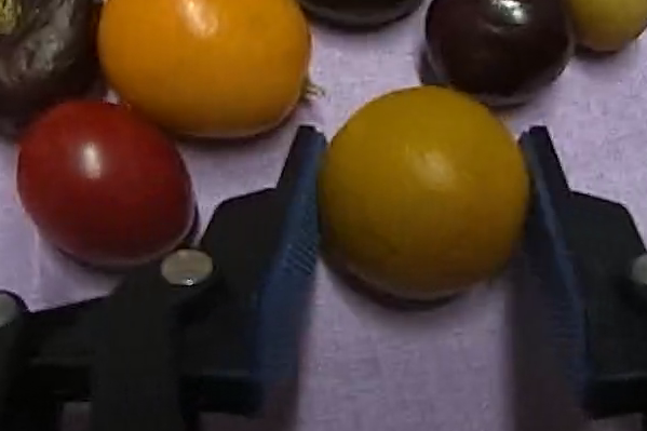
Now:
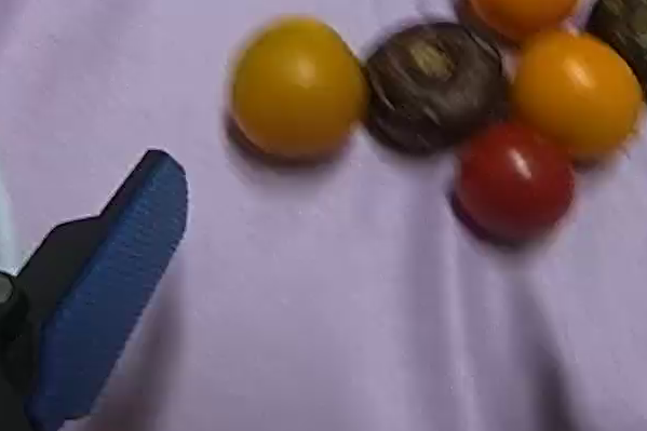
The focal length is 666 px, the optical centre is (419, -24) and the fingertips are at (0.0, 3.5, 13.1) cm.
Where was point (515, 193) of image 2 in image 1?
[79, 197]
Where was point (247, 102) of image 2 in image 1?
out of view
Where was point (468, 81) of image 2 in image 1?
[46, 36]
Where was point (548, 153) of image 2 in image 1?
[135, 134]
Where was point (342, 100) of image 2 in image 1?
out of view
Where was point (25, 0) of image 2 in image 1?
out of view
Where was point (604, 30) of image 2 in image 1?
out of view
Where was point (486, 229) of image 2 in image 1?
[57, 245]
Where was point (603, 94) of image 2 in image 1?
[232, 35]
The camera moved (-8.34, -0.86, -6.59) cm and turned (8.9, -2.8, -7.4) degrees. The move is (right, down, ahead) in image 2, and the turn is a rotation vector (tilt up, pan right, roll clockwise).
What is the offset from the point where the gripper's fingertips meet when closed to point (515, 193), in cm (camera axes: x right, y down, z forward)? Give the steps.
In image 1: (79, 197)
Lens distortion: too large to triangulate
Depth ≈ 15.7 cm
Right of the camera ≈ 2.4 cm
Down from the camera ≈ 5.4 cm
Offset = (right, down, depth) - fingertips = (2.4, 5.4, 15.7) - (0.0, 3.5, 13.1) = (2.4, 1.9, 2.6) cm
If I closed now, would that point be between the fingertips? no
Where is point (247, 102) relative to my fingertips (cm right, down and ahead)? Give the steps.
In image 1: out of view, so can't triangulate
Depth ≈ 15.9 cm
Right of the camera = (x - centre x) × depth / focal length = (247 - 419) × 15.9 / 666 = -4.1 cm
Down from the camera = (y - centre y) × depth / focal length = (102 - (-24)) × 15.9 / 666 = 3.0 cm
Offset = (right, down, depth) - fingertips = (-4.1, 3.0, 15.9) - (0.0, 3.5, 13.1) = (-4.1, -0.5, 2.8) cm
If I closed now, would that point be between the fingertips? no
